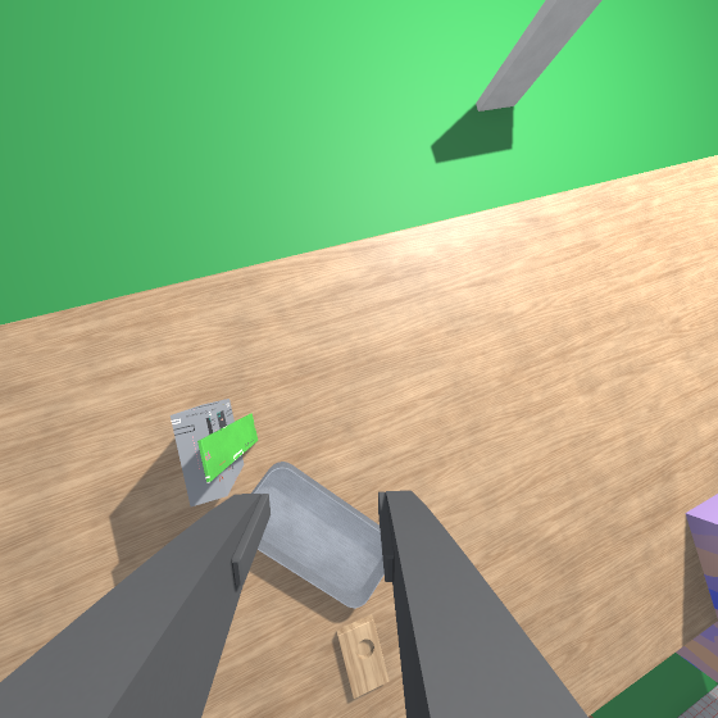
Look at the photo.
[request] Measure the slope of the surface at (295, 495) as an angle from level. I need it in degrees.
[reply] 0°.
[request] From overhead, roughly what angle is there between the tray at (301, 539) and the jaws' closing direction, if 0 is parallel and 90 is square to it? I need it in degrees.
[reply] 38°.
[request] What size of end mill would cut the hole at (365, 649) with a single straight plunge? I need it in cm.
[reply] 2.9cm.
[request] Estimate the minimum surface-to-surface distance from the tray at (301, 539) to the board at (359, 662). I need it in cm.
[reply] 4.2cm.
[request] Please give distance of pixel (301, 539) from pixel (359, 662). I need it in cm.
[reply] 20.9cm.
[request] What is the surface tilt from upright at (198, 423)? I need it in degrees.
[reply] 90°.
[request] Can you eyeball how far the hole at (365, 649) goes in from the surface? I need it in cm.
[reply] 0.7cm.
